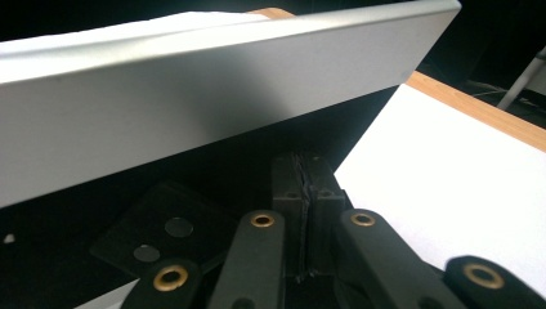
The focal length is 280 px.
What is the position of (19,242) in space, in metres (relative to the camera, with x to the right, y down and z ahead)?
(-0.079, 0.027, 0.087)

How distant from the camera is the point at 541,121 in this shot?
1.37 meters

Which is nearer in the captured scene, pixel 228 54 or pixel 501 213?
pixel 228 54

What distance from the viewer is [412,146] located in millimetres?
269

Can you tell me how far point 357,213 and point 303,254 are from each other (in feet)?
0.07

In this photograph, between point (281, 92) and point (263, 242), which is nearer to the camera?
point (263, 242)

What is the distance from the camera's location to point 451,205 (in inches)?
8.73

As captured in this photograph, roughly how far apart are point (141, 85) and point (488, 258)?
23.7 centimetres

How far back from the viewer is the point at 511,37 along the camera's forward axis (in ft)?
4.13

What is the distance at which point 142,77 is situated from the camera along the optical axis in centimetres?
6.4

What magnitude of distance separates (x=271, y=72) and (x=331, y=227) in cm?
4.9

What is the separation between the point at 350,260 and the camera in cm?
6.6

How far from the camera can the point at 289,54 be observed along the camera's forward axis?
0.08m

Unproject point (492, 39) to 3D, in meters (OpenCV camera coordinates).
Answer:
(0.950, -0.500, 1.194)

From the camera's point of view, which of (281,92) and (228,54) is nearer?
(228,54)

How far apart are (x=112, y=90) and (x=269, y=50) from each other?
0.04 meters

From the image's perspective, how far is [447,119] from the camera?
307 mm
